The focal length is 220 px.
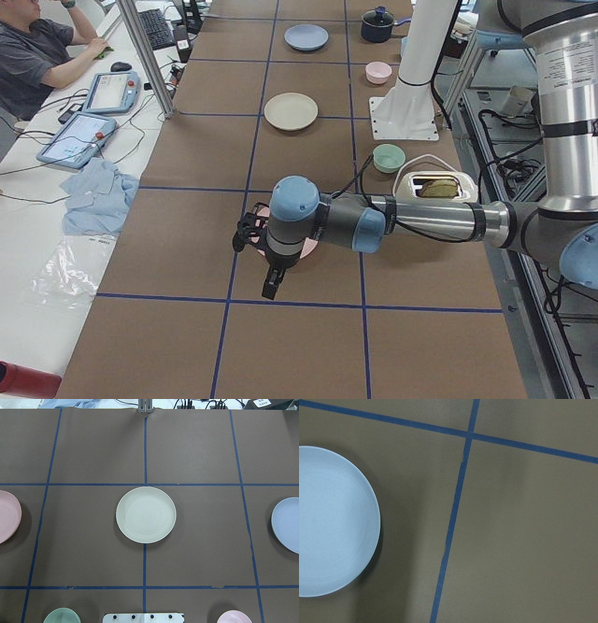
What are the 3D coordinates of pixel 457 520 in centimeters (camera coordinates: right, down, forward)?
(1.5, 1.6, 35.6)

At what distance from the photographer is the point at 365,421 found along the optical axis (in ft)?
1.154

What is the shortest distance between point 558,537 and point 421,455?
0.263 m

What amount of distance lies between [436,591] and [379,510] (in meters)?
0.161

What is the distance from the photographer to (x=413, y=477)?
0.354 meters

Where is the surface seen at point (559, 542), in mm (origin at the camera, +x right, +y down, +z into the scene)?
(183, 52, 358)

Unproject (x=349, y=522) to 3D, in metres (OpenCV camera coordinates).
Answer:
(-0.160, 0.019, 0.353)

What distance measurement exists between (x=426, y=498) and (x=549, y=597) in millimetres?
263

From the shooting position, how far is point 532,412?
353mm

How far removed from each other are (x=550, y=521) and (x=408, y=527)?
0.768ft

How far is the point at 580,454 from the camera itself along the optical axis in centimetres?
35.6

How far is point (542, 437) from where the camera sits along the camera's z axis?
354 millimetres

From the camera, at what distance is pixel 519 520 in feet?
1.170

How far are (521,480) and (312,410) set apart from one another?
1.179 ft

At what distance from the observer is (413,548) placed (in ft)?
1.170

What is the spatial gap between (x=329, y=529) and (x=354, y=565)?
71mm

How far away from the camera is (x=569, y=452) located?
35.5 cm

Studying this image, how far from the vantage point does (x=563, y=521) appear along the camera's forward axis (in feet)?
1.172
